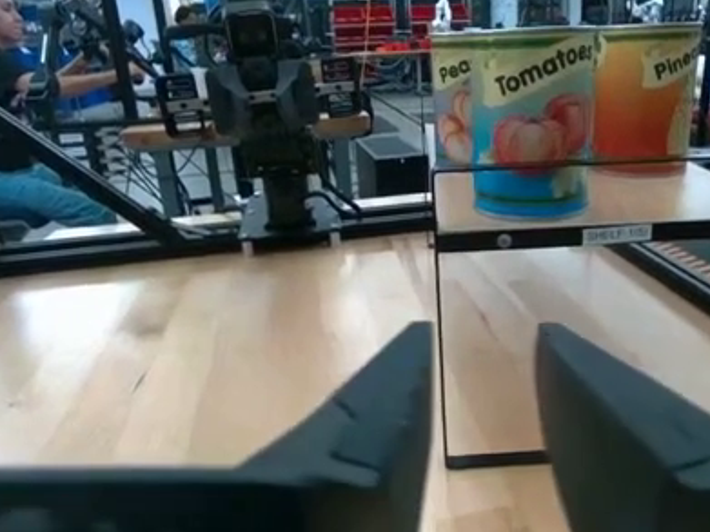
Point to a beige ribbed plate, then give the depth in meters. No beige ribbed plate in view, so I can't say.
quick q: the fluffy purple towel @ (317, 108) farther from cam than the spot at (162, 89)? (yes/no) The camera can't see the fluffy purple towel from here.
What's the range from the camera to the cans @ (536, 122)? Around 0.294 m.
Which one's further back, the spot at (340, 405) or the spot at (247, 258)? That would be the spot at (247, 258).
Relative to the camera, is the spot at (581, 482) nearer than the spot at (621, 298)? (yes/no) yes
